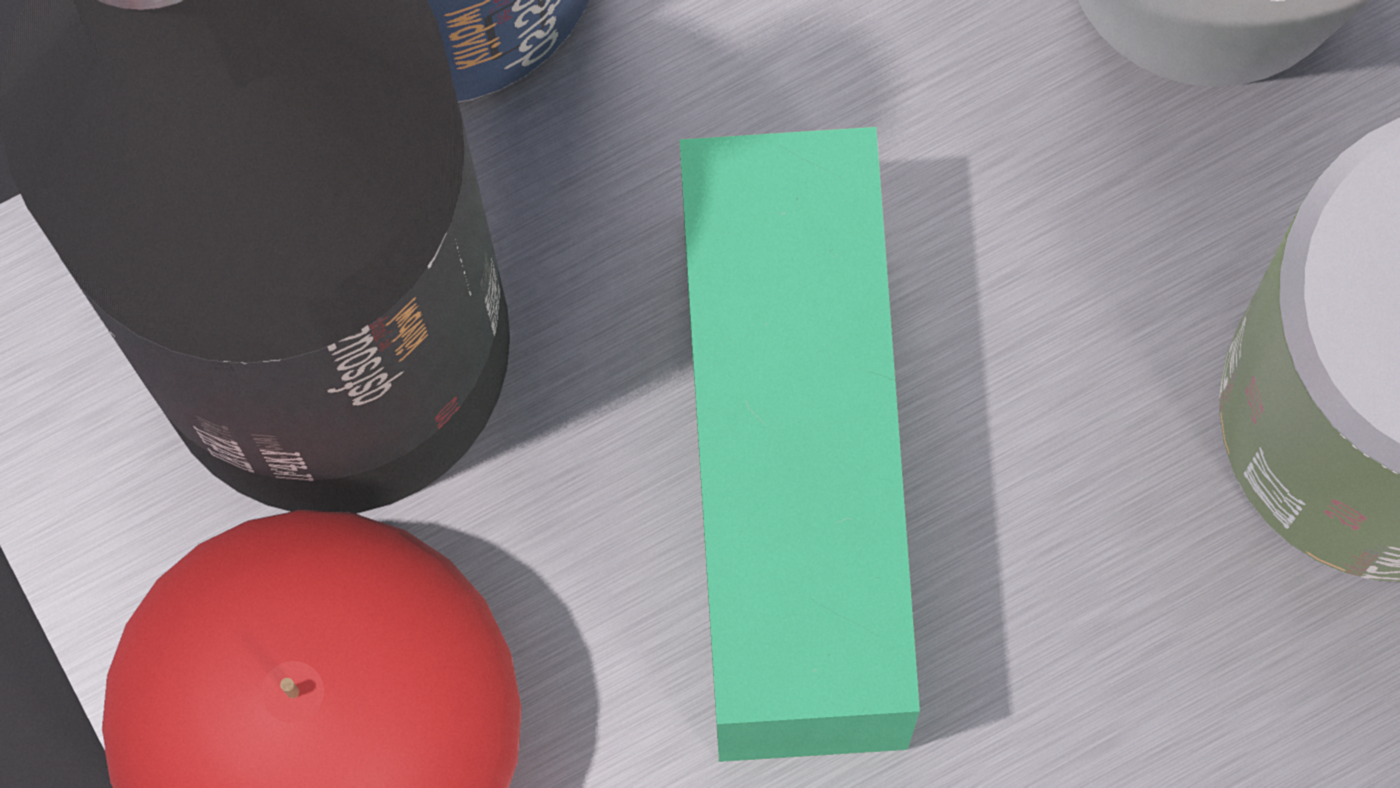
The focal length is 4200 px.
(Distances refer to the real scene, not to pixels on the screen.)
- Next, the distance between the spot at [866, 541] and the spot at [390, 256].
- roughly 14.7 cm
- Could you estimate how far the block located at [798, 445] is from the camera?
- About 82.2 cm from the camera.
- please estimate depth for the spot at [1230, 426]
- 86.4 cm or so.
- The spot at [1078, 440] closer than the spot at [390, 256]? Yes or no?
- no
